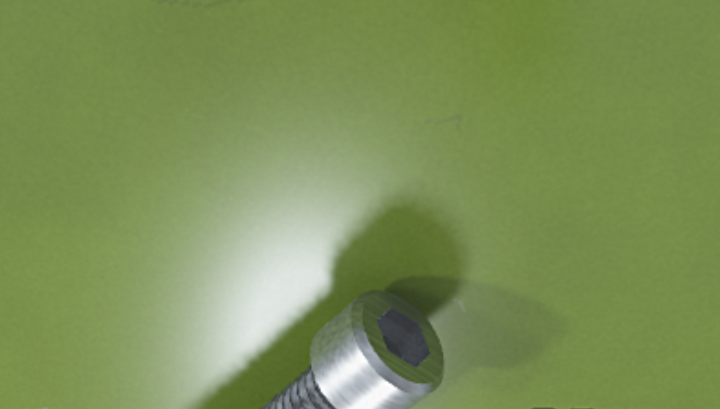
Let me know whether the spot at (493, 151) is farther from the camera than 2 inches. Answer yes or no.
=> yes
Checking: how far is the spot at (202, 125) from my camera right now?
=> 4.7 inches
Distance of the spot at (565, 167) from camera < 7 inches? Answer yes or no.
=> yes
I want to know how far the spot at (642, 180) is from the camera.
=> 4.6 inches
